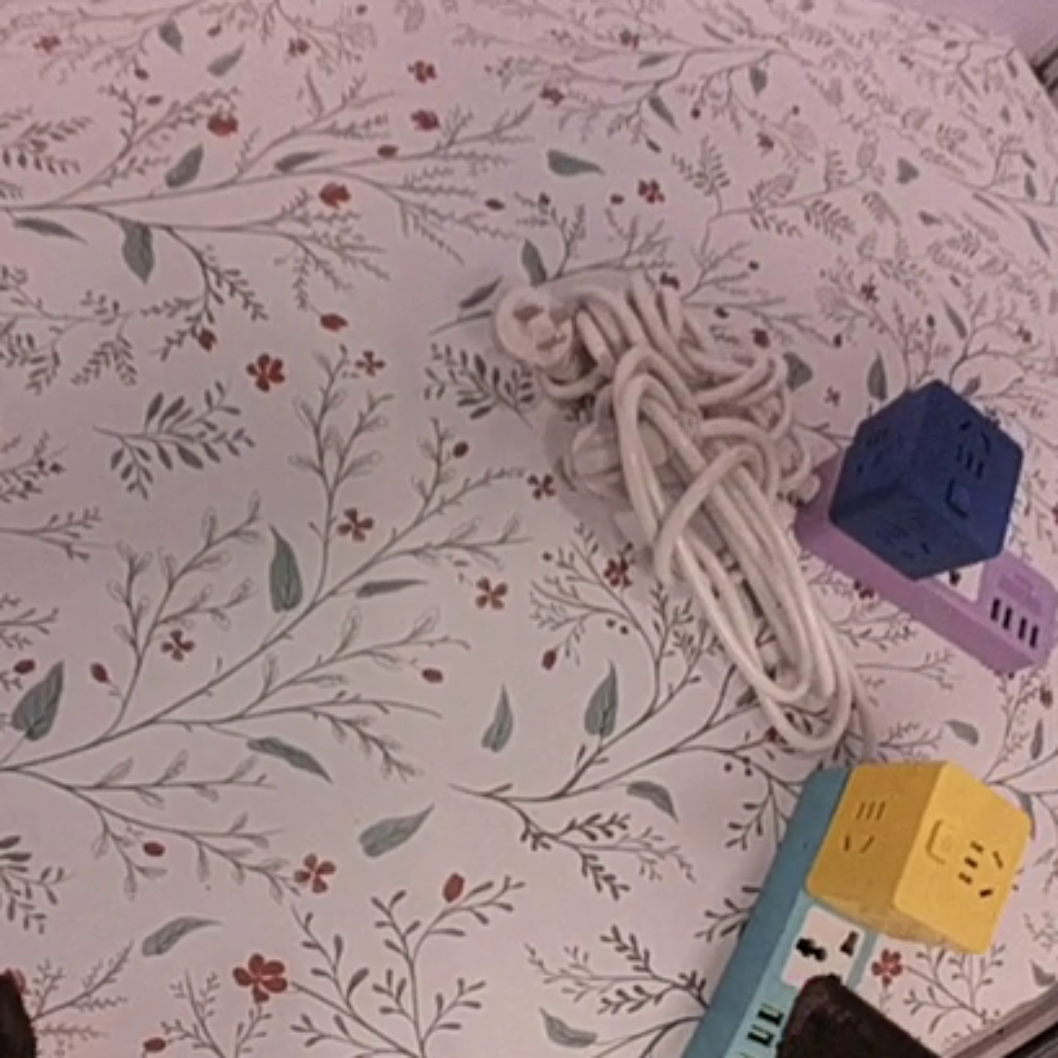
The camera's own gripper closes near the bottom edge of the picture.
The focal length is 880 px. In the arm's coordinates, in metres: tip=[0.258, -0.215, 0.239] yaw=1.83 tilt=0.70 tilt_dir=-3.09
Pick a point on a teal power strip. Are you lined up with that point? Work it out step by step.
Teal power strip: pixel (795, 940)
Where the gripper would land if lowered vertically: (302, 880)
Offset right in the picture ≈ 0.195 m
Offset up in the picture ≈ -0.033 m
Picture right, in the arm's axes = (cos(yaw), sin(yaw)) = (cos(1.83), sin(1.83)) = (-0.256, 0.967)
Picture up, in the arm's axes = (-sin(yaw), cos(yaw)) = (-0.967, -0.256)
Move = offset right × picture right + offset up × picture up = 0.195 × (-0.256, 0.967) + (-0.033) × (-0.967, -0.256) = (-0.018, 0.197) m
Target = tip + move = (0.258, -0.215) + (-0.018, 0.197) = (0.240, -0.018) m
Distance to move = √((-0.018)² + 0.197²) = 0.198 m
Lined up (within 0.02 m)? 0.198 ≥ 0.02, so no
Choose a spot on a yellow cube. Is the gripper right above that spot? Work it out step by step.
Yellow cube: pixel (922, 849)
Where the gripper would land if lowered vertically: (302, 880)
Offset right in the picture ≈ 0.211 m
Offset up in the picture ≈ 0.004 m
Picture right, in the arm's axes = (cos(yaw), sin(yaw)) = (cos(1.83), sin(1.83)) = (-0.256, 0.967)
Picture up, in the arm's axes = (-sin(yaw), cos(yaw)) = (-0.967, -0.256)
Move = offset right × picture right + offset up × picture up = 0.211 × (-0.256, 0.967) + 0.004 × (-0.967, -0.256) = (-0.058, 0.203) m
Target = tip + move = (0.258, -0.215) + (-0.058, 0.203) = (0.200, -0.012) m
Distance to move = √((-0.058)² + 0.203²) = 0.211 m
Lined up (within 0.02 m)? 0.211 ≥ 0.02, so no
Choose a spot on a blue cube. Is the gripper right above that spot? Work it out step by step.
Blue cube: pixel (927, 479)
Where the gripper would land if lowered vertically: (302, 880)
Offset right in the picture ≈ 0.236 m
Offset up in the picture ≈ 0.146 m
Picture right, in the arm's axes = (cos(yaw), sin(yaw)) = (cos(1.83), sin(1.83)) = (-0.256, 0.967)
Picture up, in the arm's axes = (-sin(yaw), cos(yaw)) = (-0.967, -0.256)
Move = offset right × picture right + offset up × picture up = 0.236 × (-0.256, 0.967) + 0.146 × (-0.967, -0.256) = (-0.202, 0.191) m
Target = tip + move = (0.258, -0.215) + (-0.202, 0.191) = (0.056, -0.024) m
Distance to move = √((-0.202)² + 0.191²) = 0.278 m
Lined up (within 0.02 m)? 0.278 ≥ 0.02, so no
